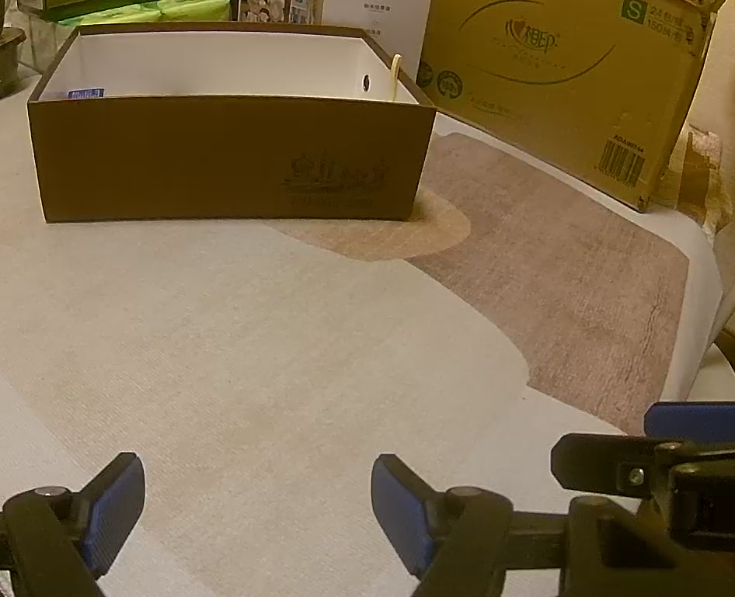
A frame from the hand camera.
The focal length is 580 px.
I'm wondering how far the open brown cardboard box at 231,162 is from the large cardboard carton at 569,34. No need to be exact. -> 45 centimetres.
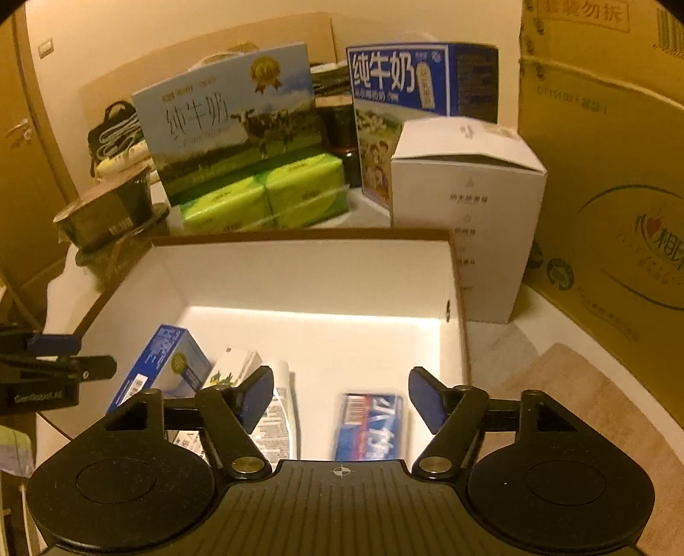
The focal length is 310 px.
I'm wondering how far the point at 316,235 is from the white carton at 466,214. No need to be exact. -> 14 centimetres.
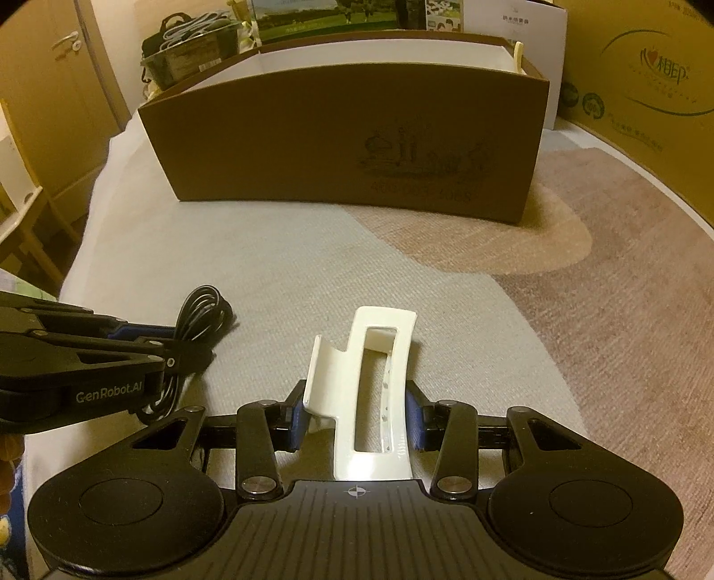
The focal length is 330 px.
I'm wondering how far the point at 323,309 is from the point at 560,130. No need to be exact. -> 41 centimetres.
